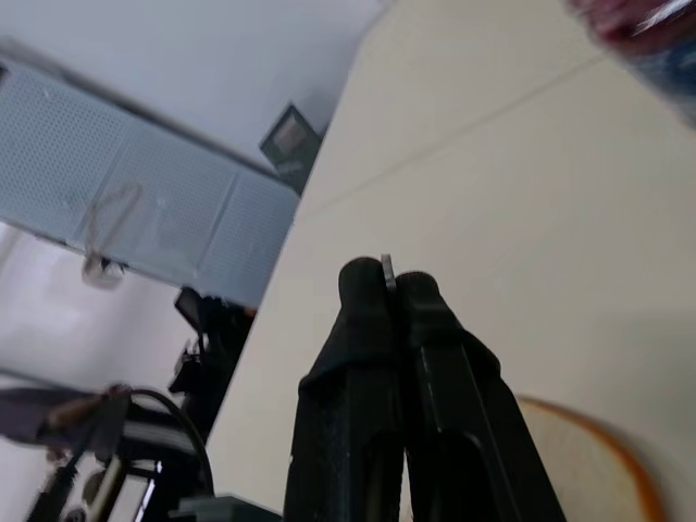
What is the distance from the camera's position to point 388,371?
0.064 meters

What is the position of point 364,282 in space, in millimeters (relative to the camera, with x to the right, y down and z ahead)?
(5, 4, 88)

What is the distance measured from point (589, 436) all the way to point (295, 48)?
922 millimetres

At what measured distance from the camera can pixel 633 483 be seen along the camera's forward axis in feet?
0.407

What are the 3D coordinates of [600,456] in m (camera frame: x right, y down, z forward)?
(0.082, 0.062, 0.135)

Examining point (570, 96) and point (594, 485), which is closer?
point (594, 485)

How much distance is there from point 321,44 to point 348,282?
885 millimetres

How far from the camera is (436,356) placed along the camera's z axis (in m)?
0.066

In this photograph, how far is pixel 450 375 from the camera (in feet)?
0.207

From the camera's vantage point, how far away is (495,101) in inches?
11.62

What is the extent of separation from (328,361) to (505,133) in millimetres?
249

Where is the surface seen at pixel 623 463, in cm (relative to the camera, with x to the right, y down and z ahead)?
(8.6, 6.1, 12.9)

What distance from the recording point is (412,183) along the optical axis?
1.191 ft

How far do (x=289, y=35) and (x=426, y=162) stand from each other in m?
0.653

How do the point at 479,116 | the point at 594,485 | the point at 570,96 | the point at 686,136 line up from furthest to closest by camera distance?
the point at 479,116 → the point at 570,96 → the point at 686,136 → the point at 594,485

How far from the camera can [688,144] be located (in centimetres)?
16.2

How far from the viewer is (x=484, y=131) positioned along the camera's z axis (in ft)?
0.962

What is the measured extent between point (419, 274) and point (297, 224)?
0.595 meters

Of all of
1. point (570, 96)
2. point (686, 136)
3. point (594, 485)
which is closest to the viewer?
point (594, 485)

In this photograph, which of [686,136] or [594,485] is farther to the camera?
[686,136]

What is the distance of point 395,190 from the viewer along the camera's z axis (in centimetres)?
39.0

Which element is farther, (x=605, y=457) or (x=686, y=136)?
(x=686, y=136)
